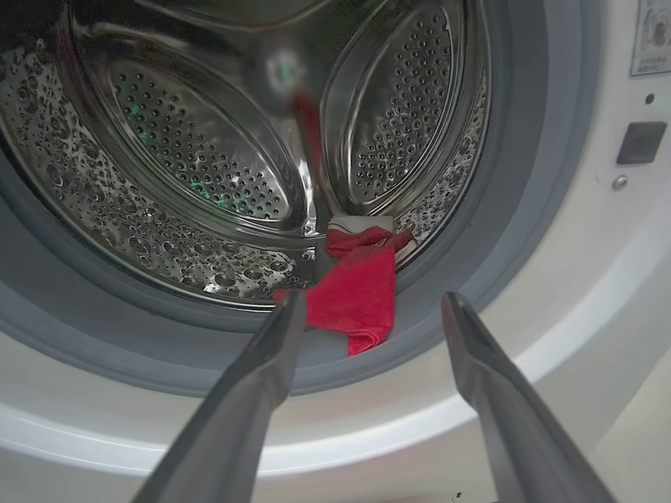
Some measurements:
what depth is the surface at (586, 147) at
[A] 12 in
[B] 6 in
[B] 6 in
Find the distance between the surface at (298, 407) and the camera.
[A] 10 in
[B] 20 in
[A] 10 in
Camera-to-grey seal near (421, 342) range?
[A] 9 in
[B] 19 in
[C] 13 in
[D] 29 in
[A] 9 in
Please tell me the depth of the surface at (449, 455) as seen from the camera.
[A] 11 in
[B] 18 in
[A] 11 in
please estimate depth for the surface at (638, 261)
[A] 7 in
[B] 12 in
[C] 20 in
[A] 7 in
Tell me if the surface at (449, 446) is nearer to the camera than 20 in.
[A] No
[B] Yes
[B] Yes
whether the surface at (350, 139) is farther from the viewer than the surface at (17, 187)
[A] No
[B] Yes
[B] Yes
